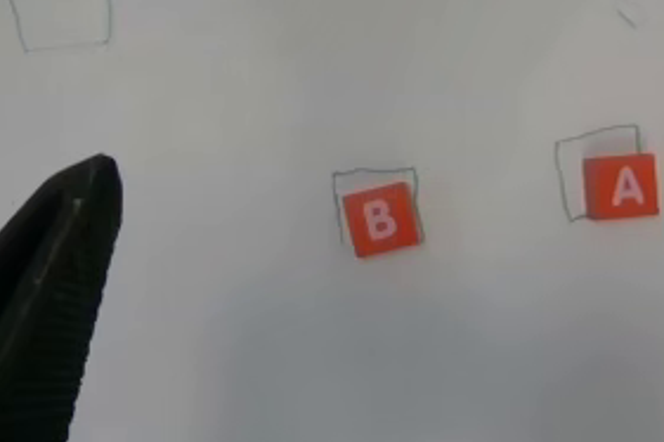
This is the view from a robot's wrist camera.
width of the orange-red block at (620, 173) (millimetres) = 31
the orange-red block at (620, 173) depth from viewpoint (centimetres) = 36
